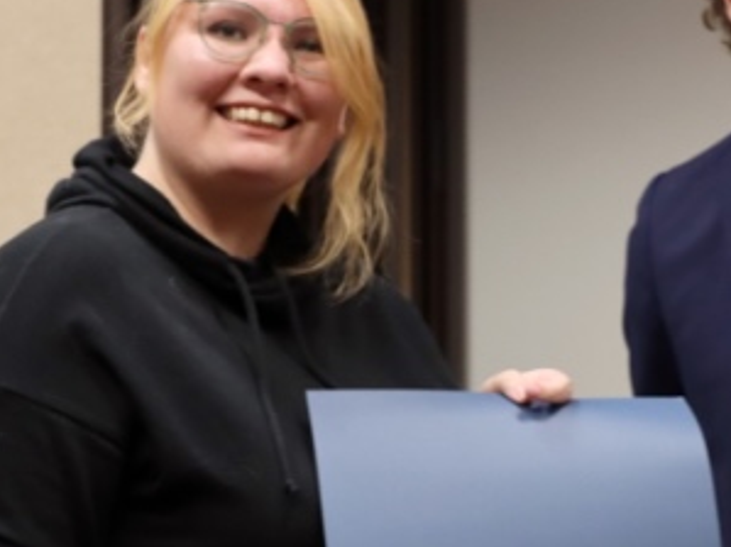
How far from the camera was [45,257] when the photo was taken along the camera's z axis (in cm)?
131

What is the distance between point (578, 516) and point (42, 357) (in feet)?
1.36

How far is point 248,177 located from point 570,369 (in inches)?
107

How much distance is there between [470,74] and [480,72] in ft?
0.09

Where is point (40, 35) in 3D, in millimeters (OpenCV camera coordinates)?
(-588, -432, 3271)

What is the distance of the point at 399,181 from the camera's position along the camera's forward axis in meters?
3.86

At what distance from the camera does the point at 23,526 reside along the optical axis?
1232 millimetres

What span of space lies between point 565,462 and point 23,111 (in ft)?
6.99

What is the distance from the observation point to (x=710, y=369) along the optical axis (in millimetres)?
1662

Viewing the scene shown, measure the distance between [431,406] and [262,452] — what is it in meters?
0.14

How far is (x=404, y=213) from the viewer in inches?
152

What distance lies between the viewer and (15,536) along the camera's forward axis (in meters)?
1.23

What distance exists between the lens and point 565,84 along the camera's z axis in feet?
13.3

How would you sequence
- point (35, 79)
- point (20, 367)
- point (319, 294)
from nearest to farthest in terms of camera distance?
point (20, 367)
point (319, 294)
point (35, 79)

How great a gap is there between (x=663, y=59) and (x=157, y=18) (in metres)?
2.62

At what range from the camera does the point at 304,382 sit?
1411mm

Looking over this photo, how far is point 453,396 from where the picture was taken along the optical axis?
1.38m

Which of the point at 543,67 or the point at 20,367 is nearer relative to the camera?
the point at 20,367

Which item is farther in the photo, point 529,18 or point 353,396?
point 529,18

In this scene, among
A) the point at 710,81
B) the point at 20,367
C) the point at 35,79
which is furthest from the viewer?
the point at 710,81

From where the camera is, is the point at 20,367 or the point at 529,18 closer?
the point at 20,367

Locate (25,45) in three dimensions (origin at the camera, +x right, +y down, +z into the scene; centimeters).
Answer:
(-62, -42, 329)

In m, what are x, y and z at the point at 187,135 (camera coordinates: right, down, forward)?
(-0.14, -0.11, 1.40)
